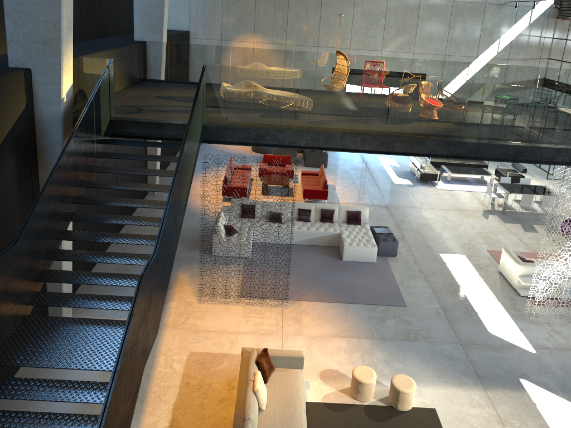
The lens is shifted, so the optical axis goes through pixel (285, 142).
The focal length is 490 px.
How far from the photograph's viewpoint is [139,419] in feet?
23.9

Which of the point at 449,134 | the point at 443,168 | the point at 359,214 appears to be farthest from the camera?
the point at 443,168

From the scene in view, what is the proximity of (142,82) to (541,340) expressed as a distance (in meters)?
11.4

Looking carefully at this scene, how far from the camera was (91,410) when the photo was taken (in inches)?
292

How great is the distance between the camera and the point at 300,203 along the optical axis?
1365cm

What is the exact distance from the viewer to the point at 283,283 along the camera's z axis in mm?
11179

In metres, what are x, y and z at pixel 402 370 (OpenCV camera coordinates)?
(2.07, 4.05, 8.68)

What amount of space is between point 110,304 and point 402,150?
19.0 feet

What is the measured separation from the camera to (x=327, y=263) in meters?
12.2

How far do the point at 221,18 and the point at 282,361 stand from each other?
1602 centimetres

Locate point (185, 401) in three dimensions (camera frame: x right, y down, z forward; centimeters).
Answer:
(-157, 407, 769)

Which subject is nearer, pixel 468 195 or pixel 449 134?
pixel 449 134

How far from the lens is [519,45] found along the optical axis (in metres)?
21.4

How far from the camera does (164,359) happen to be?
857 centimetres

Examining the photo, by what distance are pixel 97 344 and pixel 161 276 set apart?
3.53 feet

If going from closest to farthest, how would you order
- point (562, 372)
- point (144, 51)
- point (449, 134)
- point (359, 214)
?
point (562, 372), point (449, 134), point (359, 214), point (144, 51)

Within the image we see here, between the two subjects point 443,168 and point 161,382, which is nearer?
point 161,382

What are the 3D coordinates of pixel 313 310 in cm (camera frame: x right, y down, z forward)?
(59, 352, 1025)

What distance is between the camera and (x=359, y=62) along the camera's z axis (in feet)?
87.5

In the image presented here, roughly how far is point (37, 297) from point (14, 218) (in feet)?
5.39

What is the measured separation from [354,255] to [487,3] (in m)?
14.1

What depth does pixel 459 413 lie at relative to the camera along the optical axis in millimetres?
7821
